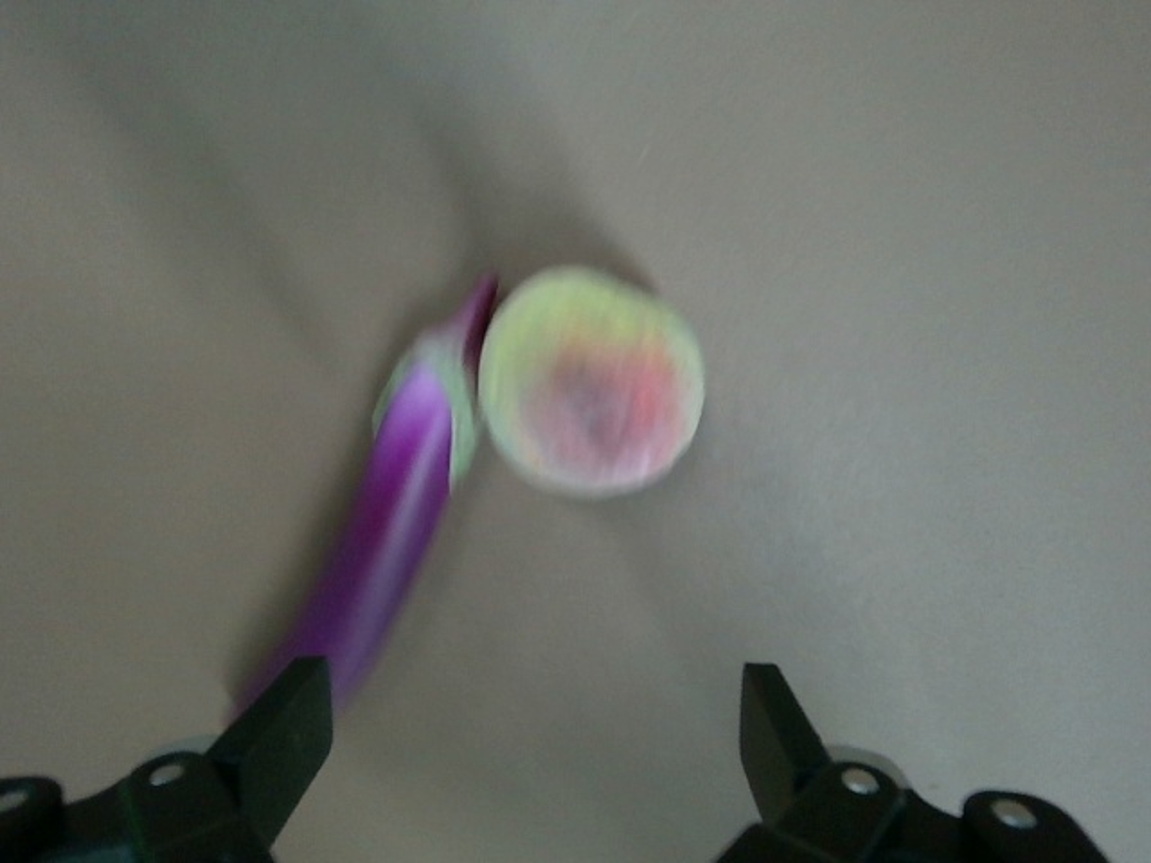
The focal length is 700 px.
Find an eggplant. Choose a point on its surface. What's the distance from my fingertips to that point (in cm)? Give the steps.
Where the fingertips would meet: pixel (537, 702), depth: about 16.4 cm
Eggplant: pixel (383, 525), depth: about 26.1 cm
Forward = object depth - fingertip depth = 26.1 - 16.4 = 9.7 cm
Right of the fingertips: about -6.4 cm
Down from the fingertips: about -3.0 cm
Straight-line distance = sqrt(forward^2 + right^2 + down^2) = sqrt(9.7^2 + (-6.4)^2 + (-3.0)^2) = 12.0 cm
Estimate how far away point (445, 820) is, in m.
0.359
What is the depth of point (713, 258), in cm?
26.2
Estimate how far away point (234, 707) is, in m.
0.339
